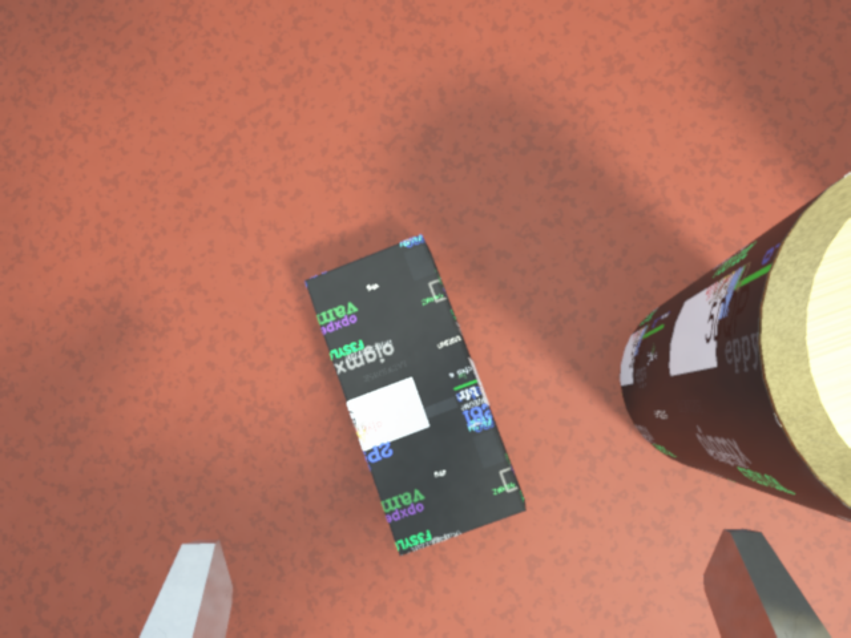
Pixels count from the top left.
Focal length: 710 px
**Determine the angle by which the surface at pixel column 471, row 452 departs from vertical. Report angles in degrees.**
90°.

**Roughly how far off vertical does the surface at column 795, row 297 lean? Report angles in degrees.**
45°.

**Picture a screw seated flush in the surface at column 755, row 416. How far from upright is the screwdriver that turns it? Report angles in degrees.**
90°.

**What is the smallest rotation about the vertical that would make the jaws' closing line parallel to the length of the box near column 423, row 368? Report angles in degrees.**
71°.

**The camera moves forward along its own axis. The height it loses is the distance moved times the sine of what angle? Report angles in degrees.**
80°.

